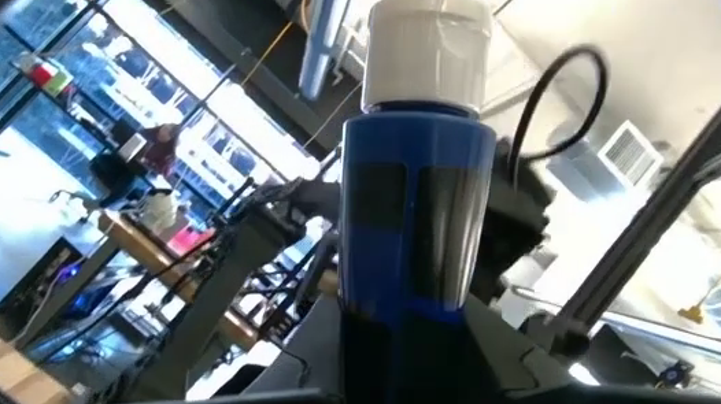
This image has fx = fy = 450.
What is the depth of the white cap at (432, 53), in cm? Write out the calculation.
Actual size ≈ 2.4 cm
Edges: (366, 50), (486, 56)
Apparent size = √((486 − 366)² + (56 − 50)²) = 120 px
Distance from the camera = focal length × actual size / apparent size = 450 × 2.4 / 120 = 9.0 cm
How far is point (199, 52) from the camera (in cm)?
388.5
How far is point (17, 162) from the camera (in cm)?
352.1
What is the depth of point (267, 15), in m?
4.055
